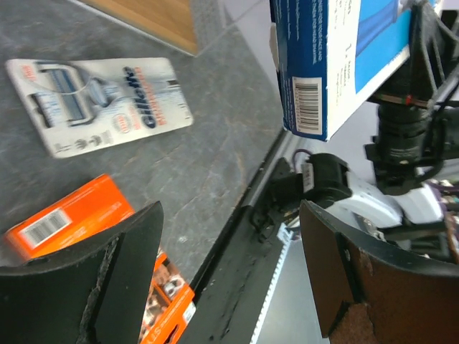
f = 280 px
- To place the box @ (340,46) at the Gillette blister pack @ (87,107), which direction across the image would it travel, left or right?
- Left.
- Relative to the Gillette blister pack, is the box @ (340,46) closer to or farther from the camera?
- Closer.
